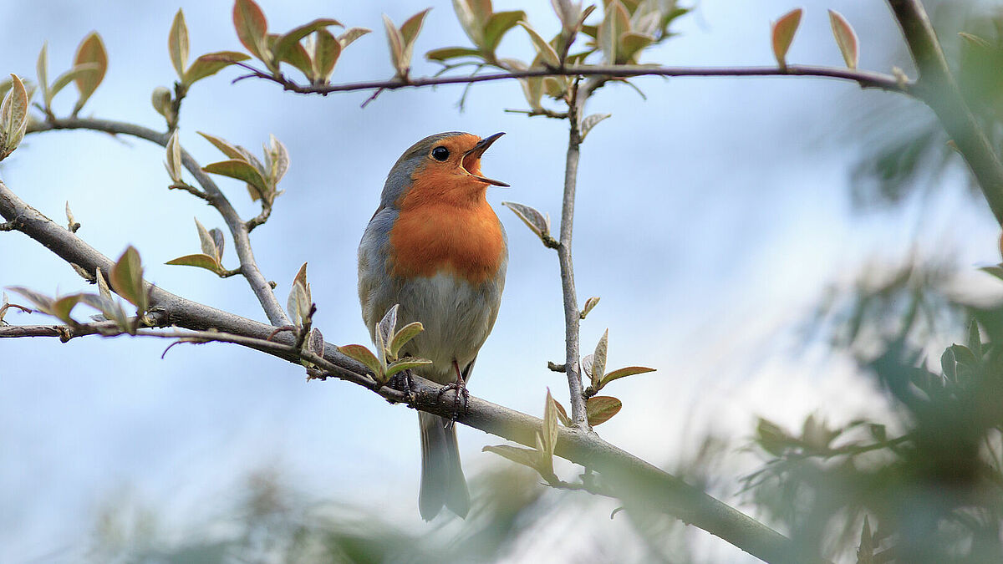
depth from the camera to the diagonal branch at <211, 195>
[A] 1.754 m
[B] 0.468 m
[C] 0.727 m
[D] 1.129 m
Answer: [B]
